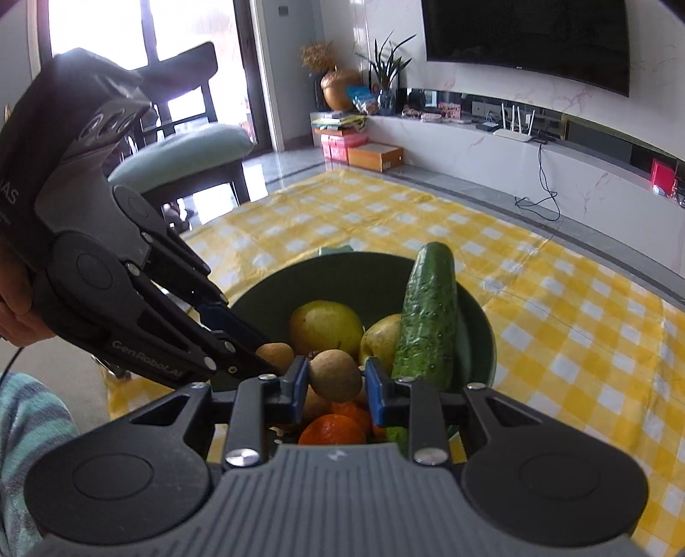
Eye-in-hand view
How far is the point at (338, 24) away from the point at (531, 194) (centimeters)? 200.6 cm
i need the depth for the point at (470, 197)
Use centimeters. 150.6 cm
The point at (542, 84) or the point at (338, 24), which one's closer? the point at (542, 84)
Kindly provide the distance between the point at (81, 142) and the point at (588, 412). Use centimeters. 39.2 cm
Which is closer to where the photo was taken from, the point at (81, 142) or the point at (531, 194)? the point at (81, 142)
